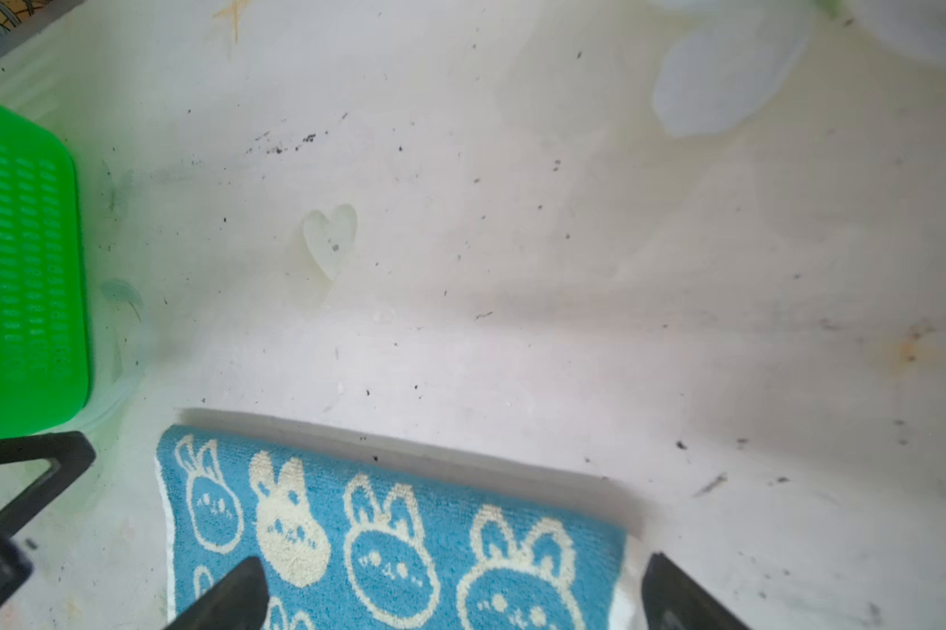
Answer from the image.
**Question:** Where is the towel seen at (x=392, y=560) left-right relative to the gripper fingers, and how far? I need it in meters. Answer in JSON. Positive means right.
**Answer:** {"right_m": -0.026}

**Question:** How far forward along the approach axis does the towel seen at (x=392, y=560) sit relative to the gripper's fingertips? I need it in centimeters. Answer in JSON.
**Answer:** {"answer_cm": 5.4}

